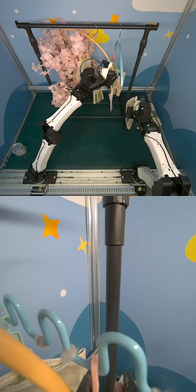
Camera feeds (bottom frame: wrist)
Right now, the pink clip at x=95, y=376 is 15 mm from the gripper tips.
